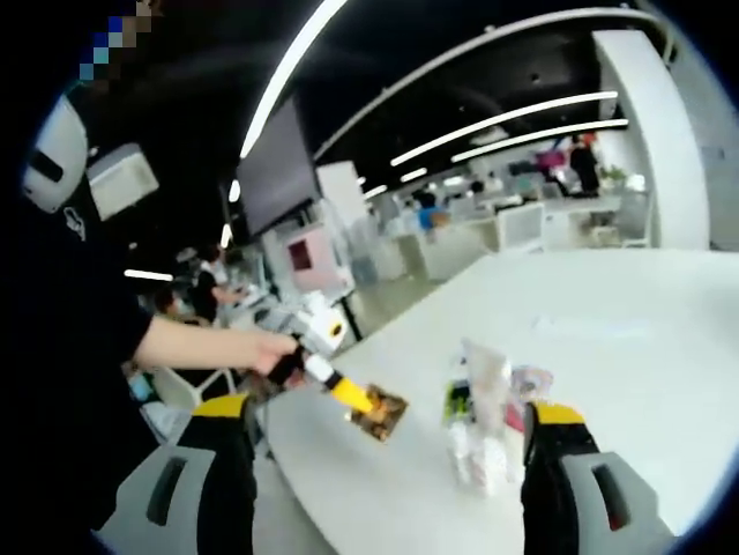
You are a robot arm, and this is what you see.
Please compare the spot at (398, 254) and the spot at (340, 208) and say which is nearer to the camera. Reply in plain English.

The spot at (398, 254) is in front.

Relative to the camera, is the spot at (423, 215) farther off than the spot at (570, 369)? Reply YES or NO.

YES.

Is it the case that the spot at (485, 231) lies farther from the camera than the spot at (551, 139)? Reply YES or NO.

NO.

How far into the scene is the spot at (476, 94), counting from the camera (metres)? Reply in plain English.

Roughly 2.73 m from the viewpoint.

